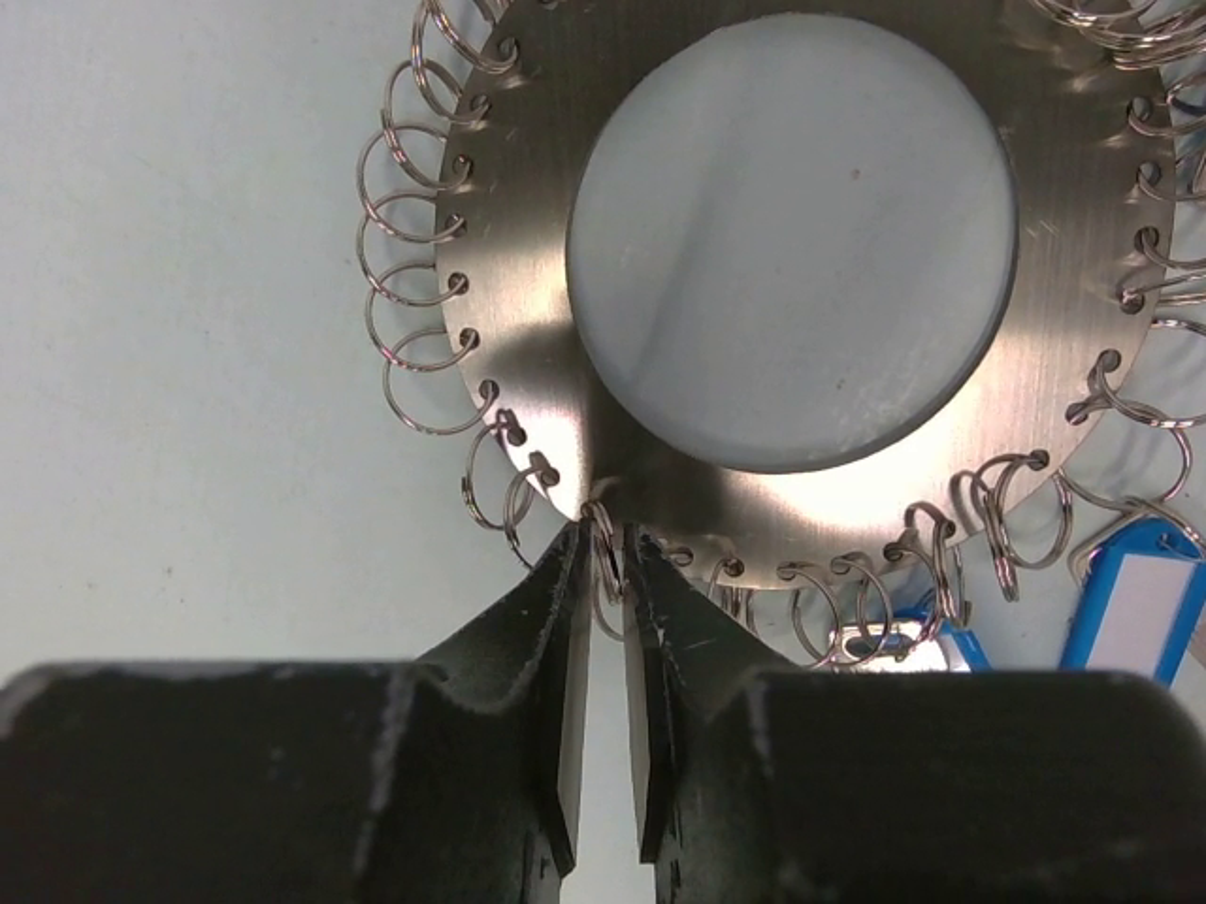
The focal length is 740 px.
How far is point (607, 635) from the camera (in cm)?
17.3
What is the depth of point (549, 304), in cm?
15.5
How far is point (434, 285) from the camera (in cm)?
16.1
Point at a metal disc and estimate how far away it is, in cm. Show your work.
Location: (1044, 85)
Edges: (464, 293), (1116, 293)
Apparent size = 1116 − 464 = 652 px
Physical size ≈ 13.0 cm
Distance = focal length × physical size / apparent size = 740 × 13.0 / 652 = 14.8 cm
